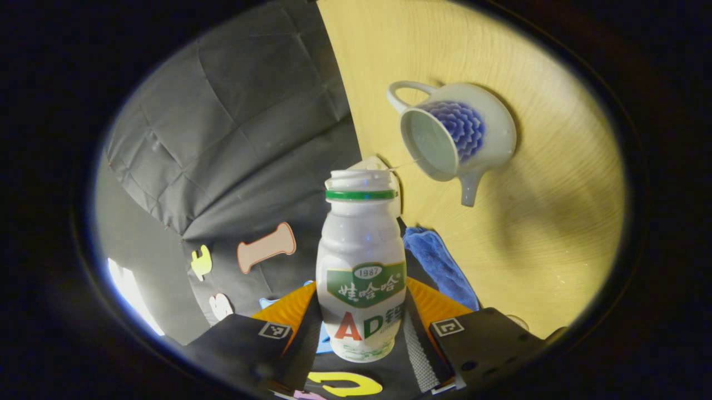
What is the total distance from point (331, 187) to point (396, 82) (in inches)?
6.33

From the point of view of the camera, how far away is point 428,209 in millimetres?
422

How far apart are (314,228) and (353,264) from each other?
0.638 metres

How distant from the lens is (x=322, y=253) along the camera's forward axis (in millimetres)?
103

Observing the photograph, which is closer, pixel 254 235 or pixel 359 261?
pixel 359 261

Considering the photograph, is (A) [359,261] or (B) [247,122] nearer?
(A) [359,261]

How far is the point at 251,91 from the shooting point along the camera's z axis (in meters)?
0.461

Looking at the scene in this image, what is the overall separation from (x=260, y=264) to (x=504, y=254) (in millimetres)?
812

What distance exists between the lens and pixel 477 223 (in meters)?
0.259

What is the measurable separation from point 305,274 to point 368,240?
1.992 feet

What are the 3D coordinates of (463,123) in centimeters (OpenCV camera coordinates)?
(7.8, -6.9, 10.7)

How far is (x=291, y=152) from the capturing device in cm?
76.9

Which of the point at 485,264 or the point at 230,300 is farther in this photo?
the point at 230,300

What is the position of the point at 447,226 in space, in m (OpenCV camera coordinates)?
(0.200, 0.060, 0.373)

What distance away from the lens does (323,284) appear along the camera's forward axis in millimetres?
101

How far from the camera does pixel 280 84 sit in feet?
1.603

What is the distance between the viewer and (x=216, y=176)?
67.5 centimetres
